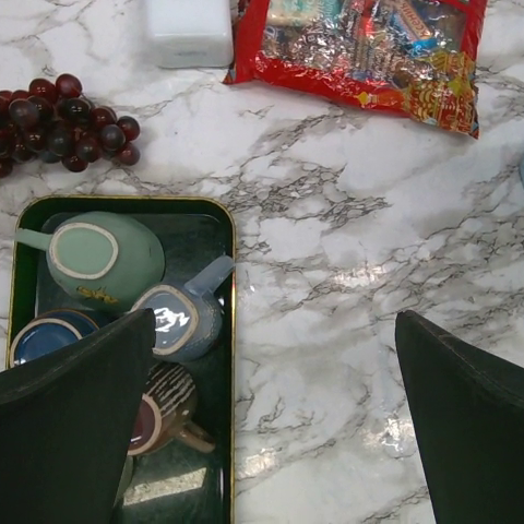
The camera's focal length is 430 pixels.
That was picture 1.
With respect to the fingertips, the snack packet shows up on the right side of the frame.
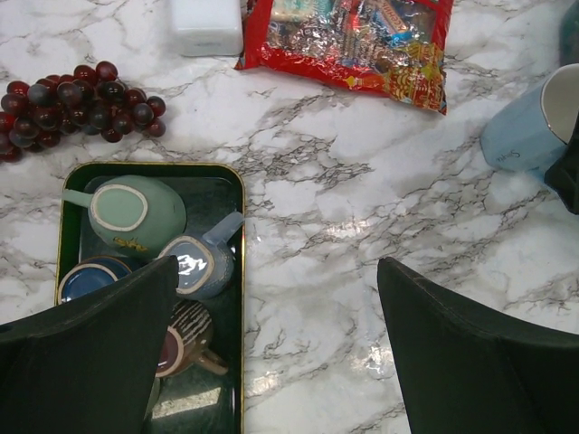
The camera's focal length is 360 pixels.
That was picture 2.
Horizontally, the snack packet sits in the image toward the right.
